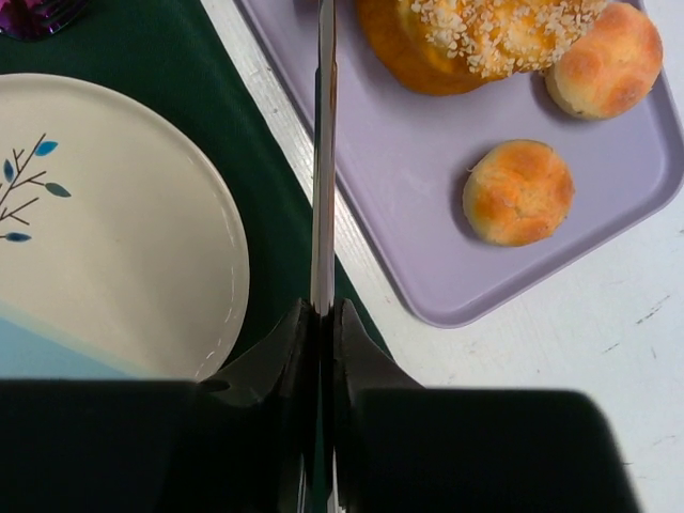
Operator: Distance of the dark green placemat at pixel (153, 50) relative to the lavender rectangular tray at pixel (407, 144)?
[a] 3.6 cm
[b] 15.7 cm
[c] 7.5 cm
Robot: b
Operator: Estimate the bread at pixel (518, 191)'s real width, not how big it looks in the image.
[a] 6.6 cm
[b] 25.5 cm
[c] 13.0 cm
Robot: a
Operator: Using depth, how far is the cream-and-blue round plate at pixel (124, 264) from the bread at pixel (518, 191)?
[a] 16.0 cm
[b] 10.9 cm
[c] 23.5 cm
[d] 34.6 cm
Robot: c
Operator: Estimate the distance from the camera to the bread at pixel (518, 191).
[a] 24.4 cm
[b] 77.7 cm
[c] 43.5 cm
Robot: a
